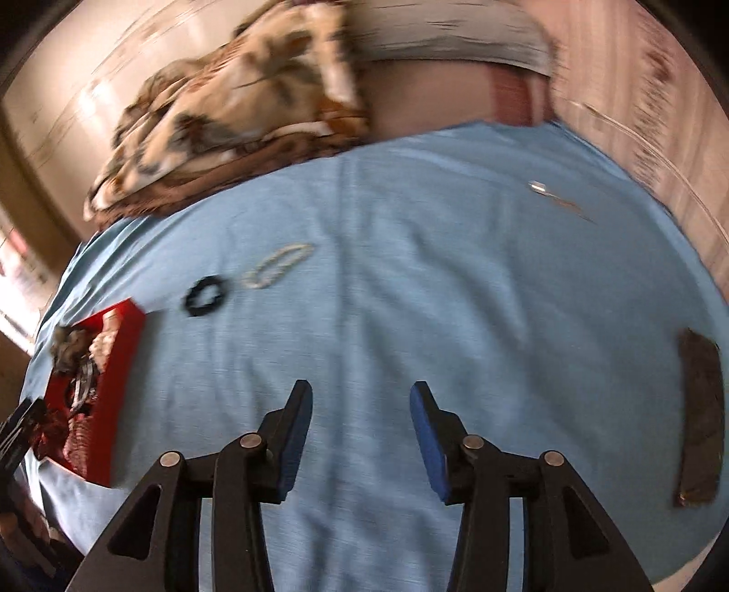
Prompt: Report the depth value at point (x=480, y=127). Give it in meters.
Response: 0.391

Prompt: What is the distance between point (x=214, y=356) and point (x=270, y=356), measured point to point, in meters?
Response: 0.063

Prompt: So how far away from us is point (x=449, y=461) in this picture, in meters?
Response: 0.070

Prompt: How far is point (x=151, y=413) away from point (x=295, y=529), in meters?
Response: 0.185

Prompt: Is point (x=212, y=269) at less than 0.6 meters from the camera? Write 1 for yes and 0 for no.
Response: 1

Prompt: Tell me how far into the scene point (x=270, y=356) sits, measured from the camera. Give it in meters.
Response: 0.223

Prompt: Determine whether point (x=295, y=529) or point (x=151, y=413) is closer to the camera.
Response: point (x=295, y=529)

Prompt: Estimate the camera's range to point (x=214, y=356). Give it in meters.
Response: 0.234

